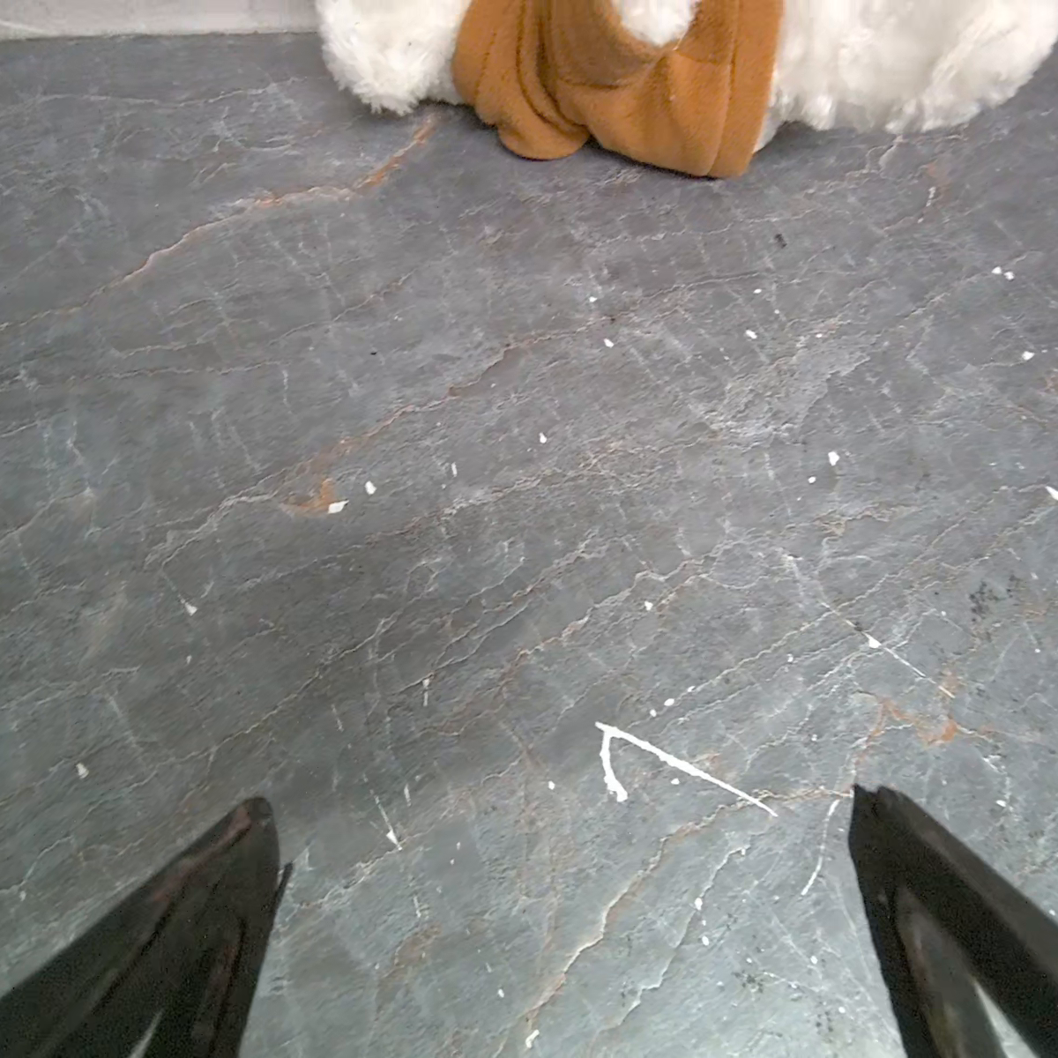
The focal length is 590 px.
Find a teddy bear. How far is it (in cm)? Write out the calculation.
Pixel: (644, 82)
Opposite edges: (346, 89), (1018, 89)
Apparent size = 1018 - 346 = 672 px
Real size ≈ 28.1 cm
Depth = focal length · real size / apparent size = 590 · 28.1 / 672 = 24.7 cm
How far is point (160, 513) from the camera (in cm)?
22.2
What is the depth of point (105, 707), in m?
0.20
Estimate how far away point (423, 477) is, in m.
0.24
